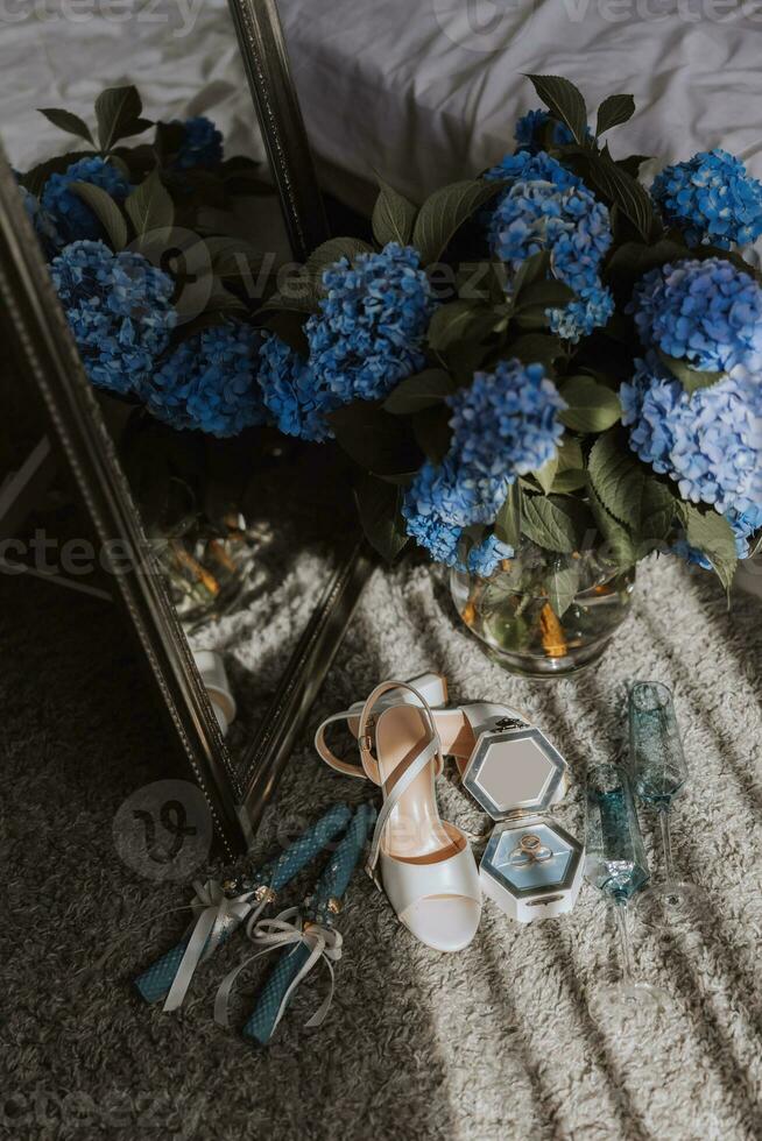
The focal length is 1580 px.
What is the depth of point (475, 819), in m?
1.27
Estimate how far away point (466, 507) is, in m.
1.06
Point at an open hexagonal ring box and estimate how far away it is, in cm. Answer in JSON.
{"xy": [521, 831], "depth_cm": 124.2}
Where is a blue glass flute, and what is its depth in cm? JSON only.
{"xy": [618, 878], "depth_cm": 119.5}
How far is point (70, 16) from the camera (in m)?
1.06
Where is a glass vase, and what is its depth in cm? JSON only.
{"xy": [545, 609], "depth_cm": 130.6}
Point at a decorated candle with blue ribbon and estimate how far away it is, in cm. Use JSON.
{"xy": [311, 932], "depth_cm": 120.0}
